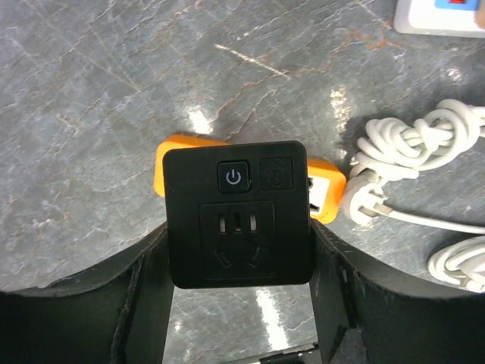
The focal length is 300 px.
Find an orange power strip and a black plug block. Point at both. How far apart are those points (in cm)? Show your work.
Orange power strip: at (327, 181), depth ≈ 24.8 cm
Black plug block: at (238, 214), depth ≈ 12.0 cm
Offset in the image plane ≈ 7.2 cm
Depth offset = 24.8 - 12.0 = 12.8 cm
Total distance = √(offset in the image plane² + depth offset²) = √(7.2² + 12.8²) = 14.7 cm
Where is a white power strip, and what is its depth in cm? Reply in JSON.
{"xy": [418, 17], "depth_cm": 21.1}
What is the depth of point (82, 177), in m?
0.278
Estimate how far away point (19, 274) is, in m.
0.312
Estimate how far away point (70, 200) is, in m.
0.285
